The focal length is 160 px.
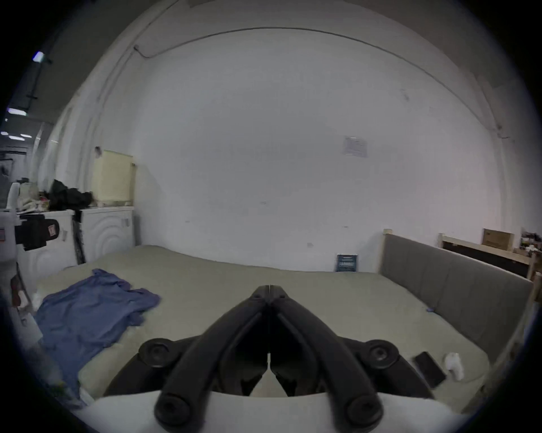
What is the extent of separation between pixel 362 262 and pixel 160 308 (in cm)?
133.5

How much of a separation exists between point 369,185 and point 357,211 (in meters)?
0.234

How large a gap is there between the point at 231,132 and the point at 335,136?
80.6 centimetres

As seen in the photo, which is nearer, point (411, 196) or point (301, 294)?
point (301, 294)

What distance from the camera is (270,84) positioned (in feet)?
3.509

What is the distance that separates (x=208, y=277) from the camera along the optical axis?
0.846 m

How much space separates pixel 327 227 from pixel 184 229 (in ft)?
3.699

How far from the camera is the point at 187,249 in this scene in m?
1.211

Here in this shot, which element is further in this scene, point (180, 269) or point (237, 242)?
point (237, 242)

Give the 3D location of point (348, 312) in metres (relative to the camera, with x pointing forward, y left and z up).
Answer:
(0.568, -0.338, -0.418)

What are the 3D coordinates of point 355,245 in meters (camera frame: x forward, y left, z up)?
(1.116, -0.648, -0.218)

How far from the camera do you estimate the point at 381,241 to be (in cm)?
106.5

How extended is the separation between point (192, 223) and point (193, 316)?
0.853 metres

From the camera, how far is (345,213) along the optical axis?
1.112 metres

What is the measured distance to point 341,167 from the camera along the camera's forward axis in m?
1.094

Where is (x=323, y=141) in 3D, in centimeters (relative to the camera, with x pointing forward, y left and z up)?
(108.9, -40.0, 57.2)

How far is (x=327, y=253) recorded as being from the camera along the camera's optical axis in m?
1.135

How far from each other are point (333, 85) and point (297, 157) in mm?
826

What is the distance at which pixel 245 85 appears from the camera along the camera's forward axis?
1.078 metres

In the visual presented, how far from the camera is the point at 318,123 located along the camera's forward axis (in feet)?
3.543

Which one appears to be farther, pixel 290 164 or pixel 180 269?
pixel 290 164
